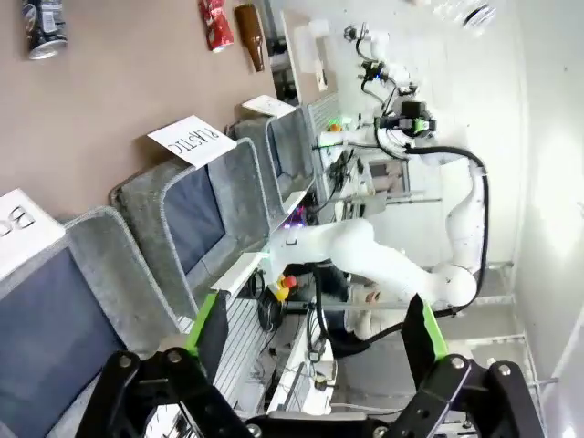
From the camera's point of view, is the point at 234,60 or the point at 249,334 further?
the point at 249,334

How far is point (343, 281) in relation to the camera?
2.35 meters

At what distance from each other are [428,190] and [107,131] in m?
3.62

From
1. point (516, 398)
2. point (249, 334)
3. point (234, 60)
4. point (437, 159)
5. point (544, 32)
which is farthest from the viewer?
point (544, 32)

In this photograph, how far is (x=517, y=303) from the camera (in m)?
3.21

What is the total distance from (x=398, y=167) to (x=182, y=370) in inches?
116.06

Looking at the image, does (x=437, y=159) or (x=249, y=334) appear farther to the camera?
(x=249, y=334)

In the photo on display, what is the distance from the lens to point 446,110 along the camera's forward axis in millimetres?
3075

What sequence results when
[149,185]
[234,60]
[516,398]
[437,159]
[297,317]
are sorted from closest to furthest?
1. [516,398]
2. [149,185]
3. [234,60]
4. [437,159]
5. [297,317]

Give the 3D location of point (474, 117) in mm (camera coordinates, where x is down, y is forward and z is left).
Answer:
(-1122, 2990, -1925)

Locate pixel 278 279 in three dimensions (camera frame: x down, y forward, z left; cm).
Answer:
(19.3, 113.5, 4.6)

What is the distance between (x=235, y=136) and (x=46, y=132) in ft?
1.44

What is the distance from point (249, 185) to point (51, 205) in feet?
1.27

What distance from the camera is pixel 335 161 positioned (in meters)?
2.24

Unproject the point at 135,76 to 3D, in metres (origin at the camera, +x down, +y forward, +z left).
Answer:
(-0.233, 0.446, 0.247)

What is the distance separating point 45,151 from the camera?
0.31 meters

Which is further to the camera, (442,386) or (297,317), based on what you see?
(297,317)

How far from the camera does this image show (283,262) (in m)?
1.02

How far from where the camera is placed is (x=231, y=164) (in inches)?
24.97

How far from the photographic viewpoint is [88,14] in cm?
33.9

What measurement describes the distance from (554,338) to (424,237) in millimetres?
2001

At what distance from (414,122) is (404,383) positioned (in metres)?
2.87

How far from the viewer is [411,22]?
2.76 meters
